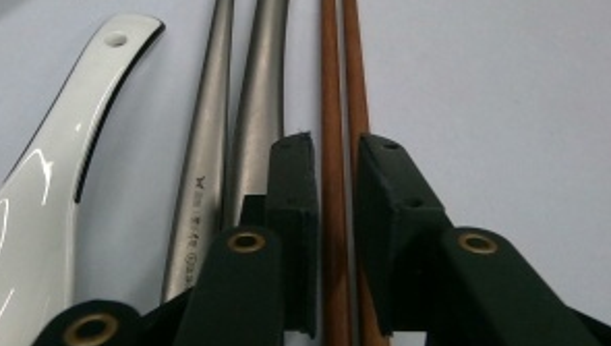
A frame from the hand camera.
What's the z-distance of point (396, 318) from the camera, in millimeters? The camera is 80 mm from point (396, 318).
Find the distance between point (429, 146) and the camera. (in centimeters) Roughly 14.3 cm.
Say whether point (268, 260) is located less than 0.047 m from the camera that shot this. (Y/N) N
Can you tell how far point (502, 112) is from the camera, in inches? About 6.0 in from the camera.
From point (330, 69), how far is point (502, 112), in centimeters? Somewhere around 6.0 cm.
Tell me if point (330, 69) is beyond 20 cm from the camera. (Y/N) N
